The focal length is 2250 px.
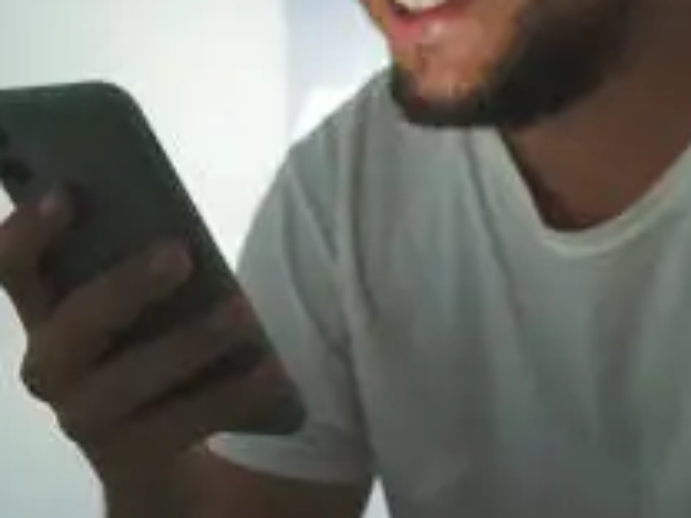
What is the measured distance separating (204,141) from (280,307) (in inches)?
92.0

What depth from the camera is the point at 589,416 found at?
1012 millimetres

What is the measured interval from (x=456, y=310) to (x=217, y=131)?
2.43m

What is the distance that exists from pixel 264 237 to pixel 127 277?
8.8 inches

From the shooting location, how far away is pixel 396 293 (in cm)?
110

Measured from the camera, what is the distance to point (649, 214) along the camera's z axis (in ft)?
3.23

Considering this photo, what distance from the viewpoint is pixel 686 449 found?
3.19 feet

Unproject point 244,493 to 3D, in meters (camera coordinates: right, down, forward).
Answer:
(-0.05, 0.12, 1.14)

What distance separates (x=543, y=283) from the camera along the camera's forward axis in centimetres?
103

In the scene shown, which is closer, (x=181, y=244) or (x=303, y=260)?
(x=181, y=244)

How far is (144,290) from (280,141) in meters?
2.67

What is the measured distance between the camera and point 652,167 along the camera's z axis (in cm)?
102

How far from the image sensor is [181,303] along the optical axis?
95 centimetres

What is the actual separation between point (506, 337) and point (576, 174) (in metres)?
0.08

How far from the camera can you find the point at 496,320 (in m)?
1.05

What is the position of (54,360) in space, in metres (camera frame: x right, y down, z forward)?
(-0.12, 0.04, 0.95)

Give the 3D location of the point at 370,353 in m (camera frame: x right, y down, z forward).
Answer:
(0.01, 0.05, 1.10)

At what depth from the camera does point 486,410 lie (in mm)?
1055

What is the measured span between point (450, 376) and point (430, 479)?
2.0 inches
